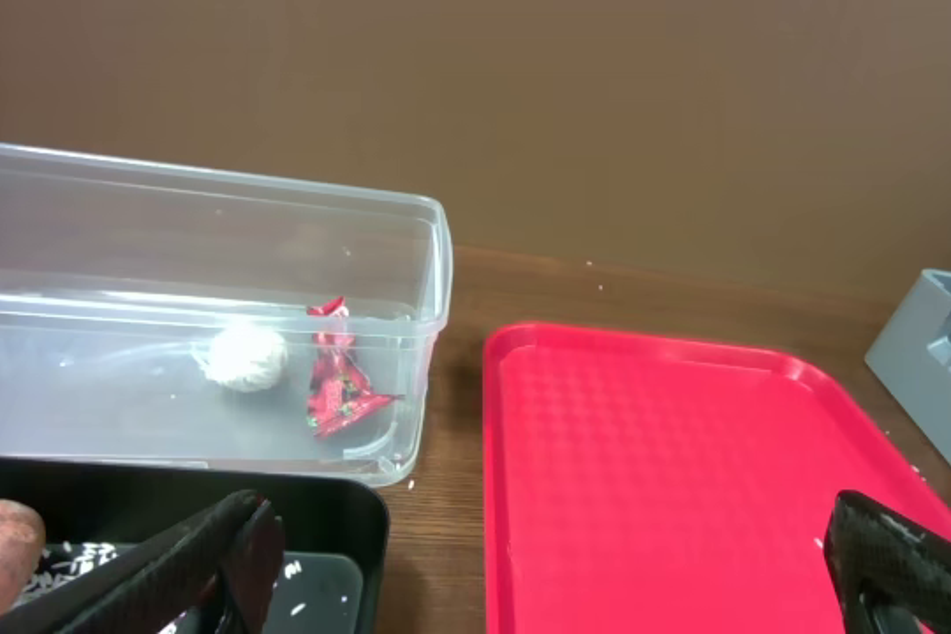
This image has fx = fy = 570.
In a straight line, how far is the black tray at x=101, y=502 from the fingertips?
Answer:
I'd put it at 25 cm.
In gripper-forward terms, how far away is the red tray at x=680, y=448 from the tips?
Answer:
The red tray at x=680, y=448 is 24 cm ahead.
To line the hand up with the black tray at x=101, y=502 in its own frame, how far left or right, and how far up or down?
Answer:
The sideways and vertical offset from the gripper's axis to the black tray at x=101, y=502 is 20 cm to the left and 11 cm down.
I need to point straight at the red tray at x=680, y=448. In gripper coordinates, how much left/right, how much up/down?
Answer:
Aligning the claw with the red tray at x=680, y=448 in the gripper's own frame takes 9 cm to the right and 18 cm down.
